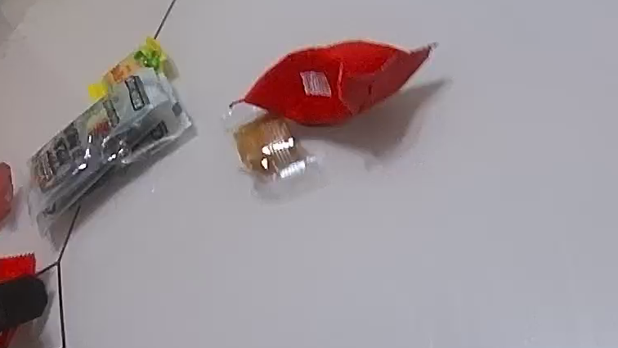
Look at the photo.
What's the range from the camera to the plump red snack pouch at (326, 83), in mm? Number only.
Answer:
212
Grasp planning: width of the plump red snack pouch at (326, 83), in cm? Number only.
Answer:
2.7
